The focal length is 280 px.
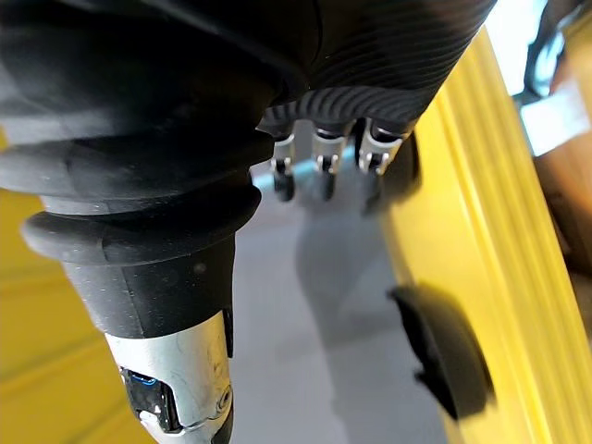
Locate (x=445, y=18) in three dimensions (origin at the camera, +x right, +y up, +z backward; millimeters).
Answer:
(37, 50, -64)

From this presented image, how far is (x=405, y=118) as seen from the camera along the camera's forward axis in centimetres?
11.9

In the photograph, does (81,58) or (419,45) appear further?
(419,45)

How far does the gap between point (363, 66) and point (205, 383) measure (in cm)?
10.4

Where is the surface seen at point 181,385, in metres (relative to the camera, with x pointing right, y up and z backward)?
(-0.032, -0.046, -0.083)

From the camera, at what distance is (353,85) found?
0.083m

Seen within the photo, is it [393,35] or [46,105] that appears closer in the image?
[46,105]

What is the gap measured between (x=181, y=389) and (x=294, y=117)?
96mm

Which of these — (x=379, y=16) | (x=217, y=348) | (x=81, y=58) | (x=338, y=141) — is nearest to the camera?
(x=81, y=58)

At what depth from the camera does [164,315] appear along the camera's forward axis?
0.231 ft

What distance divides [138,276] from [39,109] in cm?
3.6

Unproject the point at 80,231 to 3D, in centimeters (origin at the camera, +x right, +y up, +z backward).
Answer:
(-4.1, 0.0, -5.5)

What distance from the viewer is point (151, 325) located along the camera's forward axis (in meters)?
0.070

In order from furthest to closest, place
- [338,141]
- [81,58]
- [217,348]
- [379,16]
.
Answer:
[338,141]
[217,348]
[379,16]
[81,58]

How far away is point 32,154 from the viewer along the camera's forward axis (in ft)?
0.152

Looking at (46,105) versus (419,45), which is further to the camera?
(419,45)

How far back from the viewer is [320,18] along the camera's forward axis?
5.4 cm

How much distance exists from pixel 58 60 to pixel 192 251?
3.8 cm

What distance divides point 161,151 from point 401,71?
70mm

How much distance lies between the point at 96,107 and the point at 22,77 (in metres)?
0.010

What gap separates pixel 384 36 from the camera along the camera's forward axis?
0.064 metres

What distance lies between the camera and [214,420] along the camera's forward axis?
93 mm

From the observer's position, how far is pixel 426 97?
0.105 meters
